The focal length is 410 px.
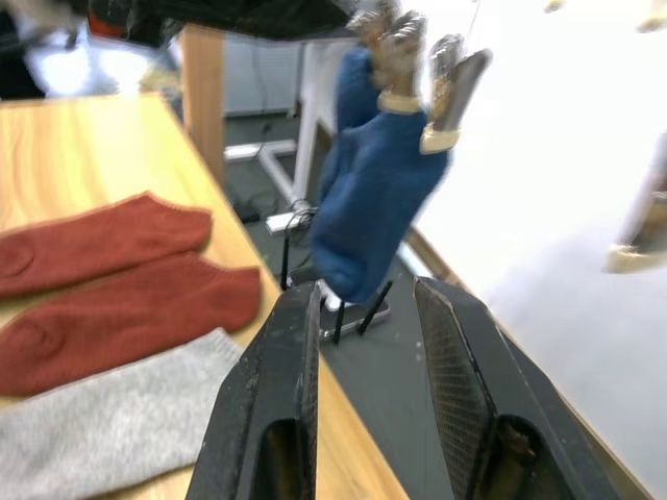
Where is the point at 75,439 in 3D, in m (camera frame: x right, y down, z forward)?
(-0.151, 0.112, 0.236)

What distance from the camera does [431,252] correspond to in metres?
1.257

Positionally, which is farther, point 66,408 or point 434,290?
point 66,408

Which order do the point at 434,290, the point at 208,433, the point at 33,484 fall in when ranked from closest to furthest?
the point at 208,433 < the point at 434,290 < the point at 33,484

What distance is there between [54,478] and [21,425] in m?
0.041

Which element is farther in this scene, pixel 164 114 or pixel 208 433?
pixel 164 114

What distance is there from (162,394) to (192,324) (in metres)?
0.060

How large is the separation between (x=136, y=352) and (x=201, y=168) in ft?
0.803

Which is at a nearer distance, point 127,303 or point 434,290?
point 434,290

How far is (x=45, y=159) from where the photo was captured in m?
0.442

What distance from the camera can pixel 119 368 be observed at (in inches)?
11.09

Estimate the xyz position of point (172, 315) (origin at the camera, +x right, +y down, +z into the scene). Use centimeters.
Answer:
(-12.5, 5.2, 31.7)

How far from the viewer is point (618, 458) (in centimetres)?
90.1

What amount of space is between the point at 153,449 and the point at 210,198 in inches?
10.12

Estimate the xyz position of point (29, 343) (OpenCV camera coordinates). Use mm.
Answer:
(-210, 66, 279)

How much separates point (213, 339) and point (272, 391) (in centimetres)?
26.6

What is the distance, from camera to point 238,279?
0.348 m

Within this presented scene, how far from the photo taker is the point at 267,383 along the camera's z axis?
6.4 centimetres

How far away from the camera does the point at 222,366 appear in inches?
11.61

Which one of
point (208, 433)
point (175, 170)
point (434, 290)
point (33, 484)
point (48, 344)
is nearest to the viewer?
point (208, 433)

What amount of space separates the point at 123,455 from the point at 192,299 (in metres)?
0.124

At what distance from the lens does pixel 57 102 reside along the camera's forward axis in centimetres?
53.4

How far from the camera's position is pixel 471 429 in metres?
0.065
